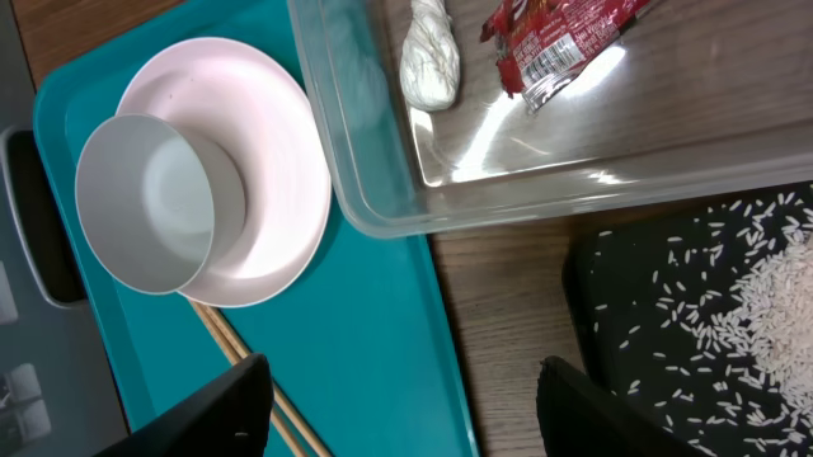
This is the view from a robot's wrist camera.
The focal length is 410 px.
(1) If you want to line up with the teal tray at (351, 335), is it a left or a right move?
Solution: Left
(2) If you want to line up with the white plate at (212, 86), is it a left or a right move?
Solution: Left
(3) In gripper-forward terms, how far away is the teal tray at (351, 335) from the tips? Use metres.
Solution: 0.166m
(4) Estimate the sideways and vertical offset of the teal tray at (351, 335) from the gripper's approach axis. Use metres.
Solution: 0.038m left, then 0.124m down
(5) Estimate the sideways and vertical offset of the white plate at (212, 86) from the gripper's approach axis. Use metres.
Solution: 0.139m left, then 0.040m up
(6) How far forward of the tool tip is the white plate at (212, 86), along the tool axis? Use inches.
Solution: 9.4in
